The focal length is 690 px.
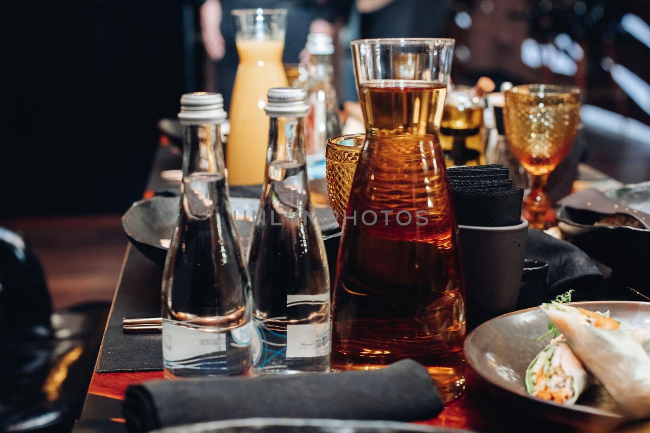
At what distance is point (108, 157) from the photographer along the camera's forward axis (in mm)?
3716

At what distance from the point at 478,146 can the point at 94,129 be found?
2.98 metres

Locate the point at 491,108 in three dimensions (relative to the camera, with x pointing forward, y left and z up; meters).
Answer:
(1.19, -0.29, 0.19)

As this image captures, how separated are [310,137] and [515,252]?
69cm

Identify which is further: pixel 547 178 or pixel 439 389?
pixel 547 178

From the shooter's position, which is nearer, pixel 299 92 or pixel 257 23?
pixel 299 92

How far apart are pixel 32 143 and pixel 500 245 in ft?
11.2

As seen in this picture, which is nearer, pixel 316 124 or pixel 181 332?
pixel 181 332

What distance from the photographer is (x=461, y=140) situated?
1.08m

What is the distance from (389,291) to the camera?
55 cm

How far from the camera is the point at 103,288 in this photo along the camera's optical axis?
9.21 feet

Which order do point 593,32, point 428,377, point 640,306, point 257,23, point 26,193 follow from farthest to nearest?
point 593,32
point 26,193
point 257,23
point 640,306
point 428,377

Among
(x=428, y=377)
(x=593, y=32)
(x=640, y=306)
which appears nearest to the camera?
(x=428, y=377)

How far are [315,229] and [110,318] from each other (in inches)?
11.1

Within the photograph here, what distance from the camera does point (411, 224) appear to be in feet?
1.79

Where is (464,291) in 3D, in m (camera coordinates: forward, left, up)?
(0.58, -0.12, -0.06)

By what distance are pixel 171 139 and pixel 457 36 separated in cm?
476

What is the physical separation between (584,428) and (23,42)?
3.55 m

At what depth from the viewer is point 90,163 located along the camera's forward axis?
3.69m

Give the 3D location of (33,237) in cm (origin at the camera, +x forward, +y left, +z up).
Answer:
(345, 145, -10)

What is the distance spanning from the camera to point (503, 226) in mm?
620

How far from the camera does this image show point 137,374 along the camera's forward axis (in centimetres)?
60

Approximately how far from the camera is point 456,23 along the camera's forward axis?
5.96m
